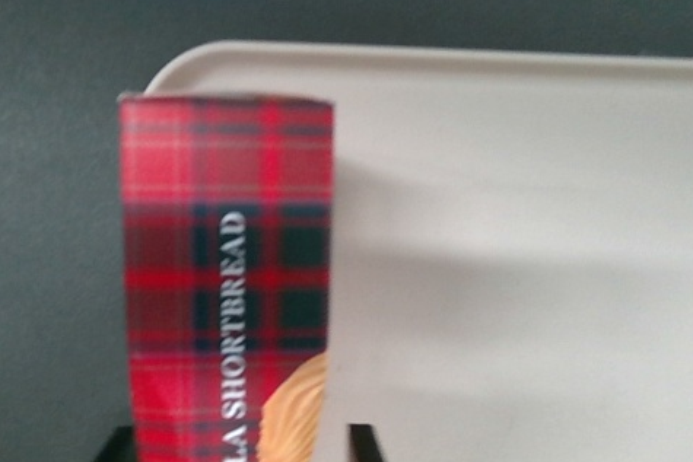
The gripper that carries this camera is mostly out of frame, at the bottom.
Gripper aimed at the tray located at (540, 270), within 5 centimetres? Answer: No.
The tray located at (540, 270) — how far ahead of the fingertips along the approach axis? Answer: About 68 millimetres, forward only.
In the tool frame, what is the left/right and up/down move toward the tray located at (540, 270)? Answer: Move the gripper 116 millimetres to the right and 38 millimetres up.
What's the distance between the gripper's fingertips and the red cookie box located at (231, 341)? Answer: I'd put it at 65 millimetres.
